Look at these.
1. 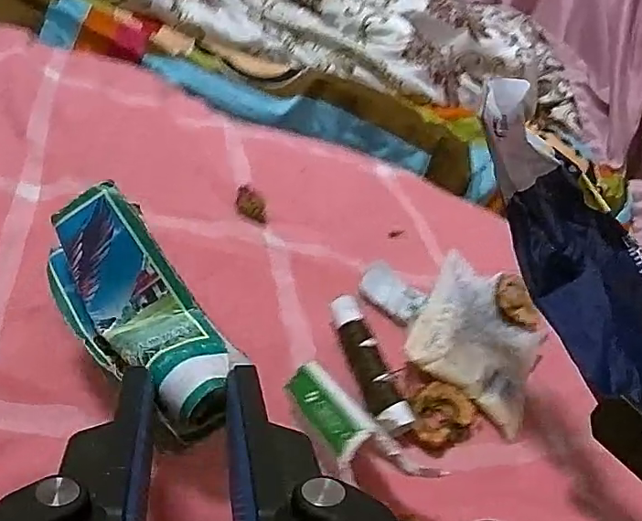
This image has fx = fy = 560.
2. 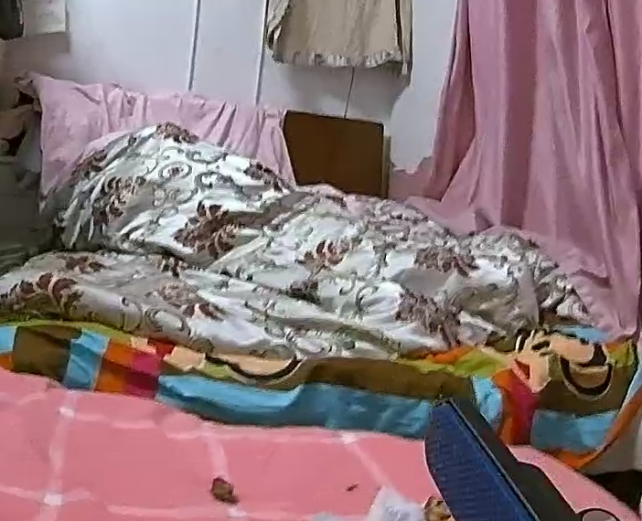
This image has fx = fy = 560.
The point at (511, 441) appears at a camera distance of 78.1 centimeters.
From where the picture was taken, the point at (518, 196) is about 176.3 centimeters away.
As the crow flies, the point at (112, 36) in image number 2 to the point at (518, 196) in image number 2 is 197.8 centimeters.
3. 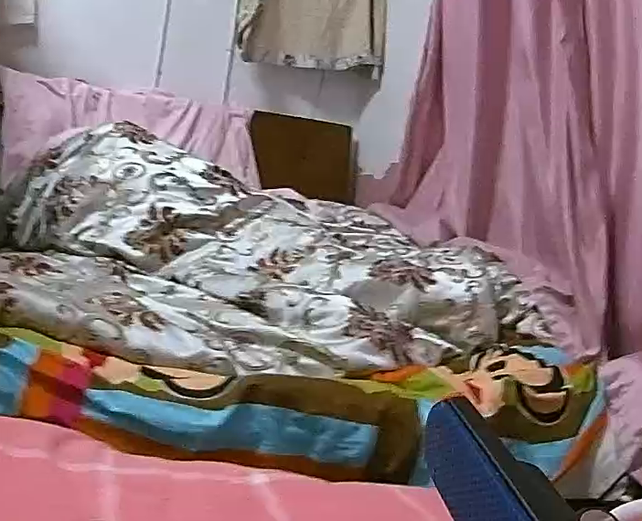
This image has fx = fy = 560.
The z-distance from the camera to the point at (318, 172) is 272.0 centimeters.
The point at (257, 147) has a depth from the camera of 258.1 centimeters.
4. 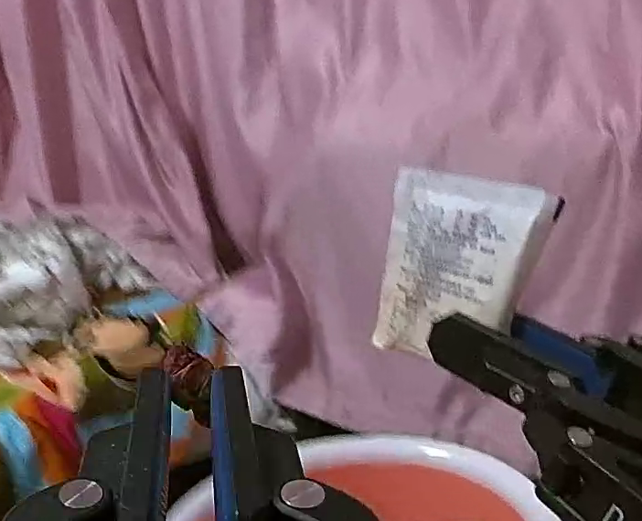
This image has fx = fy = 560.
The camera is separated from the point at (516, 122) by 55.0 centimeters.
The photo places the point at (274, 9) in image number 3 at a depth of 251.9 centimeters.
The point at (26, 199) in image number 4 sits 155.9 centimeters from the camera.
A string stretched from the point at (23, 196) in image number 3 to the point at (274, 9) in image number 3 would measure 164.2 centimeters.
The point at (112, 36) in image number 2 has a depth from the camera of 242.8 centimeters.
